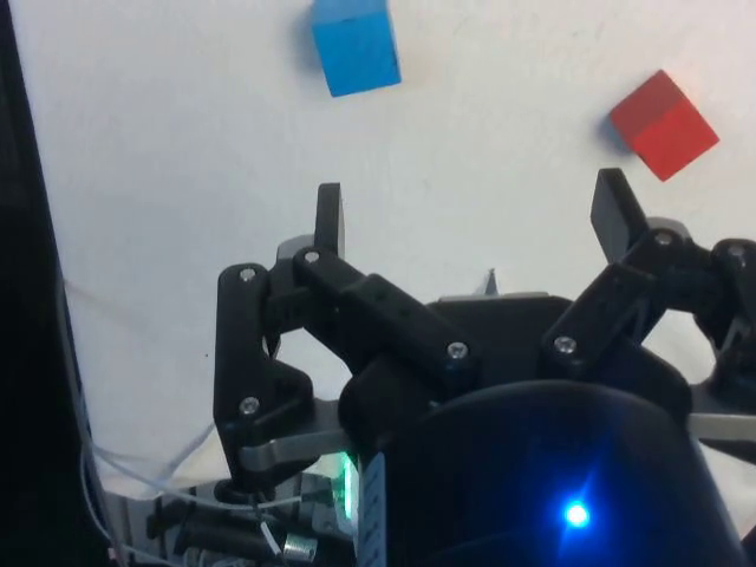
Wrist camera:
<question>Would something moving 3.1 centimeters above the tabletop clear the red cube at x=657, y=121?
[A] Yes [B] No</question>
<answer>B</answer>
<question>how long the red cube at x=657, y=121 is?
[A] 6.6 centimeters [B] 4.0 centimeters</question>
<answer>A</answer>
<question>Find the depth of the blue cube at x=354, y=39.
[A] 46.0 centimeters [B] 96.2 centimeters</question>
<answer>A</answer>
